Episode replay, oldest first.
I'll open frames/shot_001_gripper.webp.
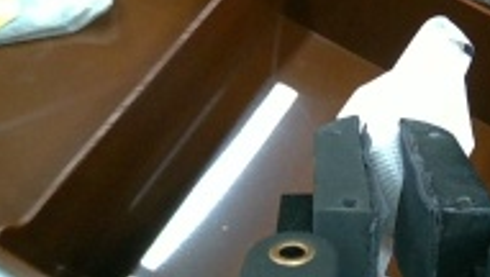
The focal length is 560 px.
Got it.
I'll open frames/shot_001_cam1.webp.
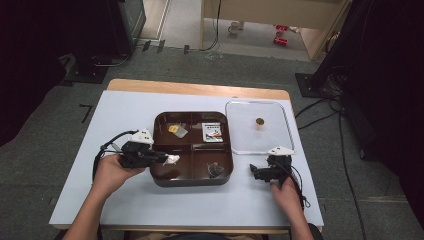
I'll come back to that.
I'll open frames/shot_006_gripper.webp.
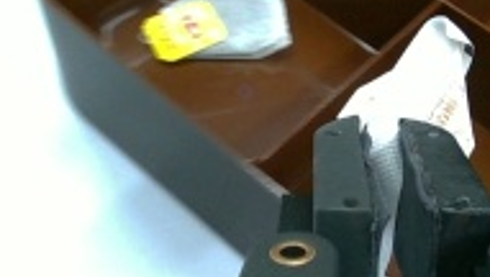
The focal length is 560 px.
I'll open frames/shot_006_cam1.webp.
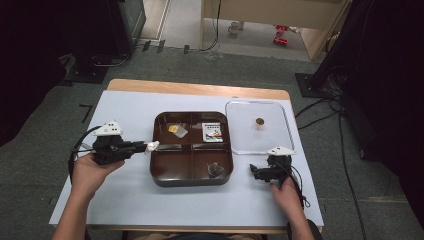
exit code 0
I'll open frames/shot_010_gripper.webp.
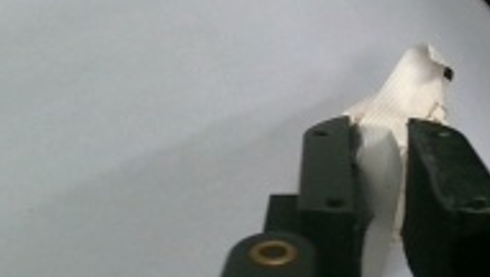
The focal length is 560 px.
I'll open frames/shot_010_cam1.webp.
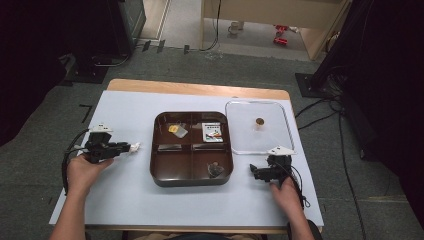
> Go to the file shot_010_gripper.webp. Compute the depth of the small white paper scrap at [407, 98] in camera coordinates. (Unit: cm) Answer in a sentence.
It's about 11.0cm away.
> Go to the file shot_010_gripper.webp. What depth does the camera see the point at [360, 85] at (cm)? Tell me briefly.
Estimated at 15.1cm.
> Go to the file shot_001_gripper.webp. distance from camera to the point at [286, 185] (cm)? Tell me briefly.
Roughly 18.3cm.
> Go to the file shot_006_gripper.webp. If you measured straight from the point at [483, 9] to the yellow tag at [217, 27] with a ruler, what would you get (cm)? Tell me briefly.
Roughly 14.1cm in a straight line.
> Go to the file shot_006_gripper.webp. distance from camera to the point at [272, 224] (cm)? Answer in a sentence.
The camera is 17.3cm from the point at [272, 224].
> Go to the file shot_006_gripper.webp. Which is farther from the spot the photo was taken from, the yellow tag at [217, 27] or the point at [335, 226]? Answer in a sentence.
The farther one is the yellow tag at [217, 27].
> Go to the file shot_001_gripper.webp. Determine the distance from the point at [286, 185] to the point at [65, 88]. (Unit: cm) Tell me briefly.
Looks like 8.1cm.
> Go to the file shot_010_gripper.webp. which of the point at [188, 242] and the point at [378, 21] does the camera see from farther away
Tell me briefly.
The point at [378, 21], I'd say.
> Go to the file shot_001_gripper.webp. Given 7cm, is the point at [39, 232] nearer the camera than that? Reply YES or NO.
NO
